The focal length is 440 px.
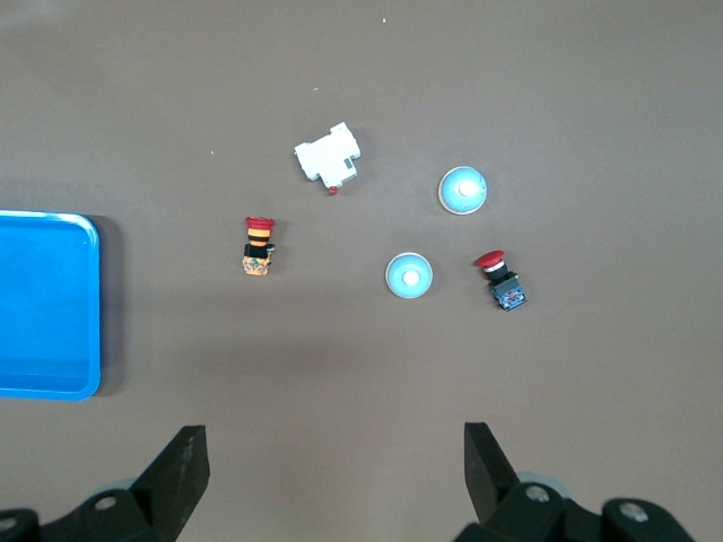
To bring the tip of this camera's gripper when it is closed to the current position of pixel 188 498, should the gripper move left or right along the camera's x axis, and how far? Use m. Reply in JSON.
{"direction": "left", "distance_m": 0.044}

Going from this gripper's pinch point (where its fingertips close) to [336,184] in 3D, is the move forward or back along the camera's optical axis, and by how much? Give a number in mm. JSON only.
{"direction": "forward", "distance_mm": 407}

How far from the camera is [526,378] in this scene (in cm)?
62.4

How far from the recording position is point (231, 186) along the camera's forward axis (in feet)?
1.990

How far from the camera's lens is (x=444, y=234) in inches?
23.93

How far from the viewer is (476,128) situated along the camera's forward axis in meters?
0.592

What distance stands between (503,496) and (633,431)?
2.131 ft

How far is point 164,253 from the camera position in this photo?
24.32 inches

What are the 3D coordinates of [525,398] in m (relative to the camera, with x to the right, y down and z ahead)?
(0.233, 0.181, 0.627)

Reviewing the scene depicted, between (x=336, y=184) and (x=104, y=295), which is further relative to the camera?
(x=104, y=295)

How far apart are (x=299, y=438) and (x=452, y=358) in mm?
252

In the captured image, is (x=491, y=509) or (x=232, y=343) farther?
(x=232, y=343)

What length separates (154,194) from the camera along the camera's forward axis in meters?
0.610

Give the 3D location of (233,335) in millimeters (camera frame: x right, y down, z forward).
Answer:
(-188, 91, 628)

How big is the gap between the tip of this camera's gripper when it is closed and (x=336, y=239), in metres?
0.461

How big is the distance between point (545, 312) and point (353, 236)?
11.43 inches

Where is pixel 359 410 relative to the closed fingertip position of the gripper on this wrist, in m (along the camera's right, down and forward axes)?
(0.005, 0.140, 0.471)

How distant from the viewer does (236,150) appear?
0.602 meters

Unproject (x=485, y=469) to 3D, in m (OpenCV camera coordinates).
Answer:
(0.034, 0.055, 0.121)

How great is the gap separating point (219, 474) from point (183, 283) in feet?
0.955

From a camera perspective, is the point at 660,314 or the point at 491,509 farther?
the point at 660,314

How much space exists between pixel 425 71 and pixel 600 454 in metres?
0.599

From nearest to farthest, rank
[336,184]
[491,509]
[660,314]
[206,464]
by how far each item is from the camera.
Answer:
[491,509] < [206,464] < [336,184] < [660,314]

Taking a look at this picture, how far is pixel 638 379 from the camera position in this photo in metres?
0.620

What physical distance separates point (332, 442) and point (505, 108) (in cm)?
53.0

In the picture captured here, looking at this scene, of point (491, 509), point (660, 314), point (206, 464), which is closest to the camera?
point (491, 509)

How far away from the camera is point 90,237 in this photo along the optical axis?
1.915ft
